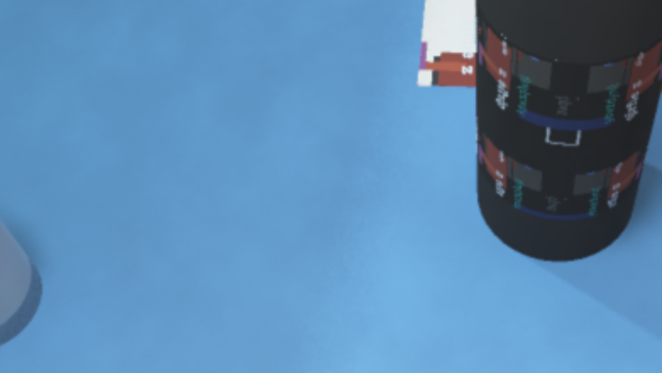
Can you tell me which is farther away, the spot at pixel column 603, row 180 or the spot at pixel column 29, row 311? That would be the spot at pixel column 29, row 311.
Determine whether the spot at pixel column 590, row 117 or the spot at pixel column 417, row 16 is closer to the camera. Pretty sure it's the spot at pixel column 590, row 117.
How far is it from the spot at pixel column 29, row 311 over to the spot at pixel column 603, row 180? No need to be exact. Close to 268 mm.
